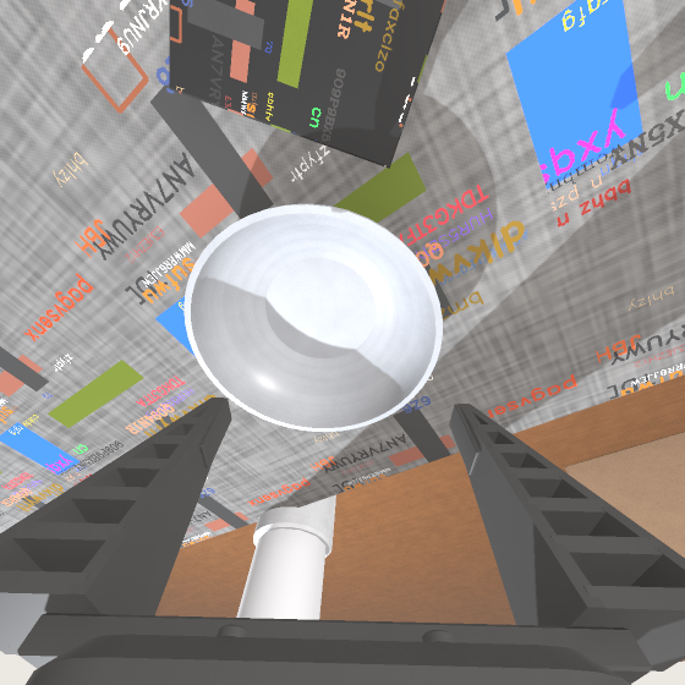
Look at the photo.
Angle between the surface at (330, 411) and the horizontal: 68 deg
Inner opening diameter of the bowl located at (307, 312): 5.4 inches
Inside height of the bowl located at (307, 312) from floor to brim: 1.5 inches
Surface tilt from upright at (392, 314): 57 deg
